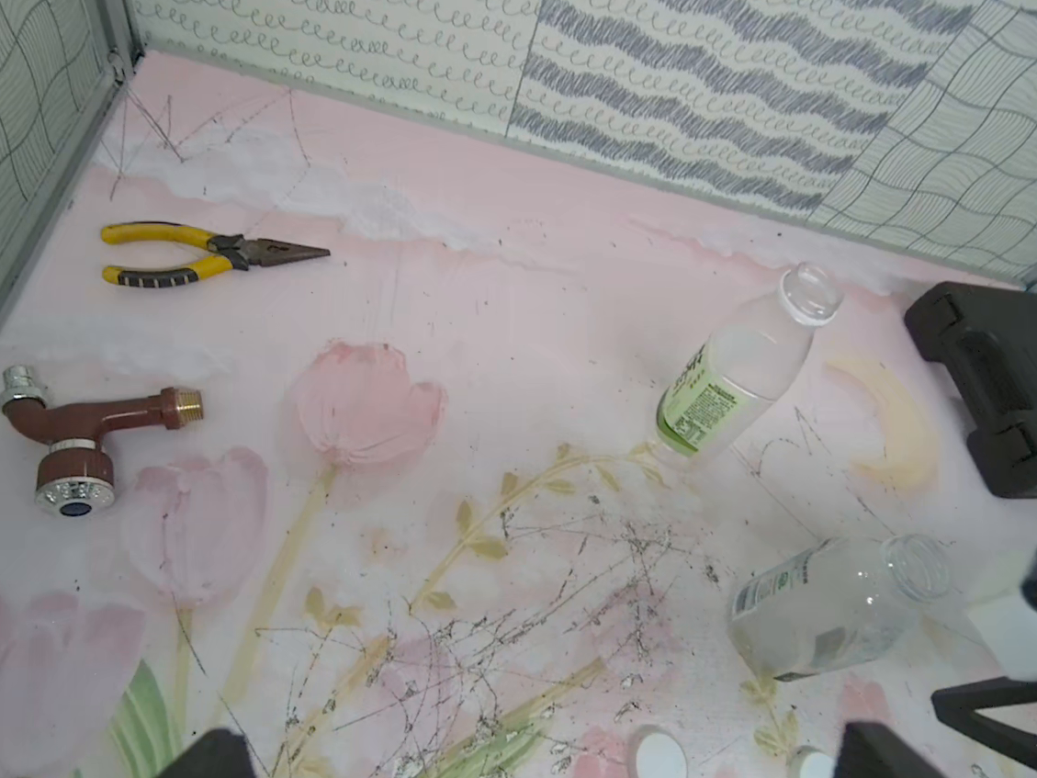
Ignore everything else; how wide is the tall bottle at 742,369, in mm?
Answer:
roughly 63 millimetres
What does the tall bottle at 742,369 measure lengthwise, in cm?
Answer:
roughly 17.6 centimetres
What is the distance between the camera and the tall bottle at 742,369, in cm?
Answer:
roughly 43.2 centimetres
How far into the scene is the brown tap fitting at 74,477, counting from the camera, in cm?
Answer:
roughly 35.9 centimetres
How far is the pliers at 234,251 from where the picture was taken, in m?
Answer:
roughly 0.497 metres
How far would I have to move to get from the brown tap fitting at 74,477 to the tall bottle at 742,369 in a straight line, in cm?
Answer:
roughly 42.2 centimetres
